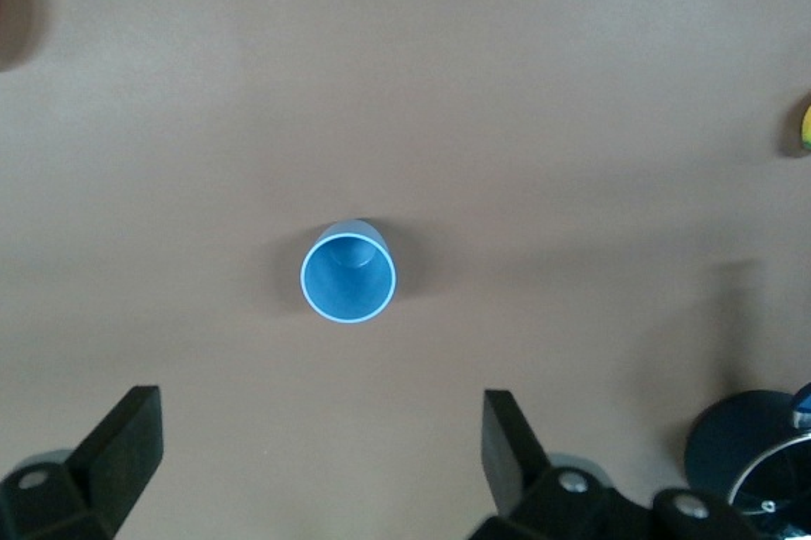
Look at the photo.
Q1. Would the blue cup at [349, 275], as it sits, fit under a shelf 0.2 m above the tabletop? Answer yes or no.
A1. Yes.

